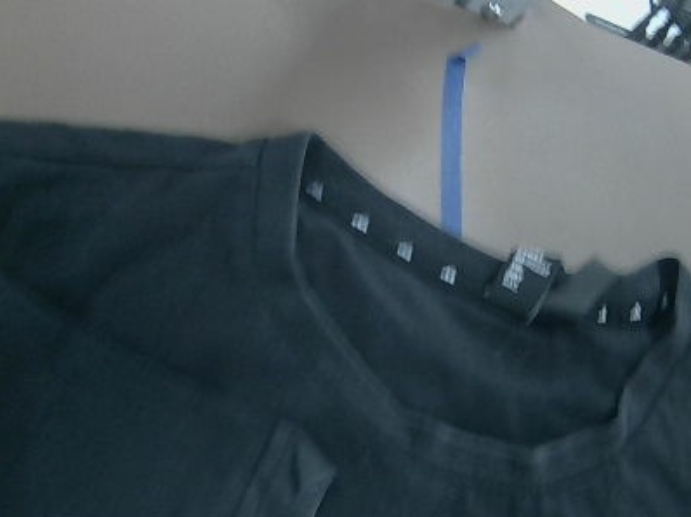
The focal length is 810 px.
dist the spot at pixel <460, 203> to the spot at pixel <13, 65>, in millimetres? 176
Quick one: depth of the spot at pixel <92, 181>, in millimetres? 271
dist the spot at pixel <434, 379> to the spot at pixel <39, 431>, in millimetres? 133
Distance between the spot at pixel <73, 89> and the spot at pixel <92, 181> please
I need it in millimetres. 38
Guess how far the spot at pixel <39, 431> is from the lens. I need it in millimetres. 235
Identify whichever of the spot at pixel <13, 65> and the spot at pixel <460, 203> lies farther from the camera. spot at pixel <460, 203>
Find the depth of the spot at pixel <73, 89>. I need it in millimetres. 286
